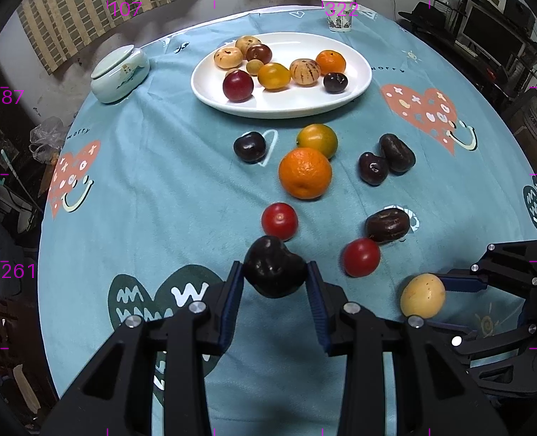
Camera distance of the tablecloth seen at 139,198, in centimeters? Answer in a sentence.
The z-distance from the camera to the tablecloth seen at 139,198 is 21.4 centimetres.

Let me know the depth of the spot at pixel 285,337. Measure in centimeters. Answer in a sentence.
By my estimate, the spot at pixel 285,337 is 15.5 centimetres from the camera.

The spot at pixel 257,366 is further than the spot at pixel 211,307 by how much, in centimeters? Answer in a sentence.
Along the optical axis, the spot at pixel 257,366 is offset behind the spot at pixel 211,307 by 6.4 centimetres.

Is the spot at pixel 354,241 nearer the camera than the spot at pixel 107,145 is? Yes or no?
yes

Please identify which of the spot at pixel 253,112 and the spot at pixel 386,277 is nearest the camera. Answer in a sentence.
The nearer to the camera, of the spot at pixel 253,112 and the spot at pixel 386,277, is the spot at pixel 386,277.

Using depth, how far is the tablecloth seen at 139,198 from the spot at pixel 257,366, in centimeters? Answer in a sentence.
The direct distance between the tablecloth seen at 139,198 and the spot at pixel 257,366 works out to 20.7 centimetres.

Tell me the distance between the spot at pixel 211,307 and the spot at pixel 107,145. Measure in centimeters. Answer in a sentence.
Measured in 3D, the distance from the spot at pixel 211,307 to the spot at pixel 107,145 is 32.1 centimetres.

